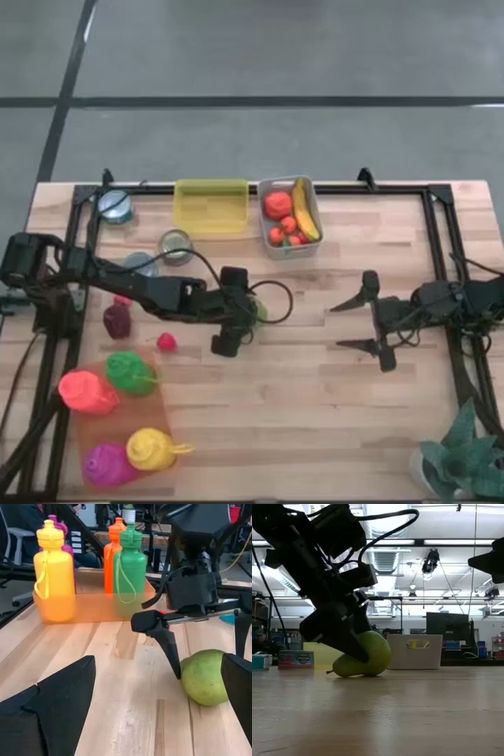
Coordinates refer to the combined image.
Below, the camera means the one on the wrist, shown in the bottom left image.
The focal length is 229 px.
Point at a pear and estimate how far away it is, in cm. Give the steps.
Pixel: (206, 678)
Edge pixels: (201, 650), (205, 705)
Size in pixels = sqrt((205 - 201)^2 + (705 - 650)^2) = 55 px
Real size: about 7.1 cm
Distance from the camera = focal length * real size / size in pixels = 229 * 7.1 / 55 = 29.6 cm
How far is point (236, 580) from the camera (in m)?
3.307
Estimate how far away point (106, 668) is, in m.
0.368
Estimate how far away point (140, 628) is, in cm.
31.9
